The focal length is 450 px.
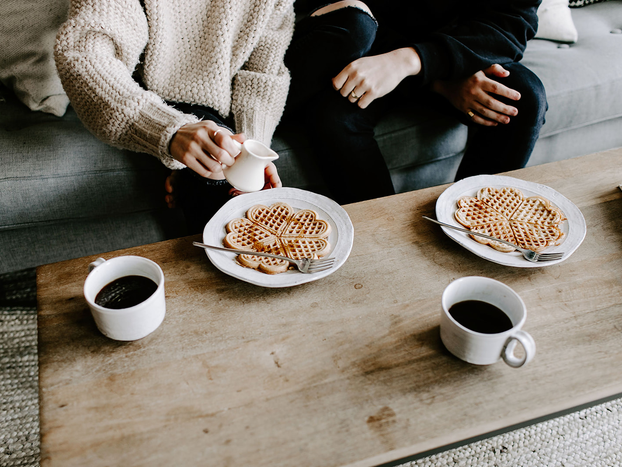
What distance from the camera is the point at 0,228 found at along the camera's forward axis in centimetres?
125

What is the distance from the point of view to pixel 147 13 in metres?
1.12

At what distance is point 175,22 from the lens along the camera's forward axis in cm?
117

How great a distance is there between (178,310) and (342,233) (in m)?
0.34

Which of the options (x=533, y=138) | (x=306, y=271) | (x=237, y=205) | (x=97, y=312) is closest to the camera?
(x=97, y=312)

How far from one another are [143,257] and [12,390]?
70cm

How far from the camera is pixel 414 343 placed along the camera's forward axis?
71cm

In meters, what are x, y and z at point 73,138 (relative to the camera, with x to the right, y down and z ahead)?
(-0.69, -0.28, 1.29)

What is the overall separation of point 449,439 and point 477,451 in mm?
554

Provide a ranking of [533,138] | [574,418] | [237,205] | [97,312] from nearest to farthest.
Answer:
[97,312]
[237,205]
[574,418]
[533,138]

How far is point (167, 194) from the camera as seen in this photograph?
132cm

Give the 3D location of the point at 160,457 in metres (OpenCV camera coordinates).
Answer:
(-0.19, 0.29, 0.57)

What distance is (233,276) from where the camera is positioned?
812 millimetres

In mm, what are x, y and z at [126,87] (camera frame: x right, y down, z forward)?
(-416, -330, 1010)

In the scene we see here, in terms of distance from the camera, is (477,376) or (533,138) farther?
(533,138)

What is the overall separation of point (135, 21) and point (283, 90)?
1.33ft

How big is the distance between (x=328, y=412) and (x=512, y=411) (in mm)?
256

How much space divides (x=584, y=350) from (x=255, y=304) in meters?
0.53

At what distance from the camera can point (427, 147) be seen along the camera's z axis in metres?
1.52

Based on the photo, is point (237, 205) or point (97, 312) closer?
point (97, 312)

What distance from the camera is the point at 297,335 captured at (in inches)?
28.5

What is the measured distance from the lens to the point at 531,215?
3.08ft
